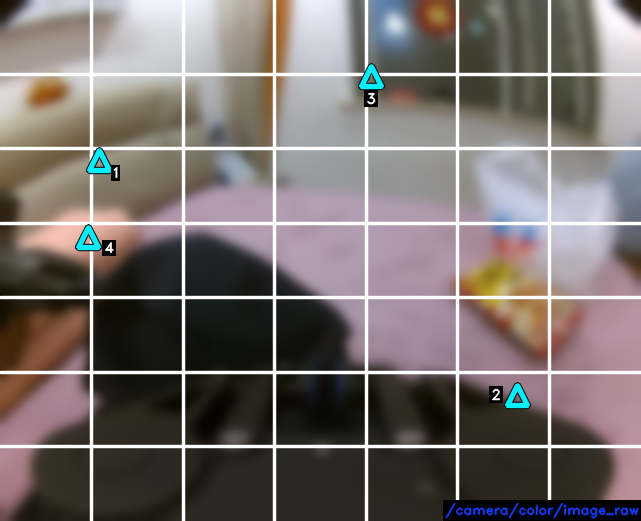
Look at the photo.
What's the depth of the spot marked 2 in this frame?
33 cm.
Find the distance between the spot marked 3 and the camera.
151 cm.
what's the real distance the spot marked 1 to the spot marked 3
157 cm.
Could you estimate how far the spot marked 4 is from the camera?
48 cm.
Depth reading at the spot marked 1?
88 cm.
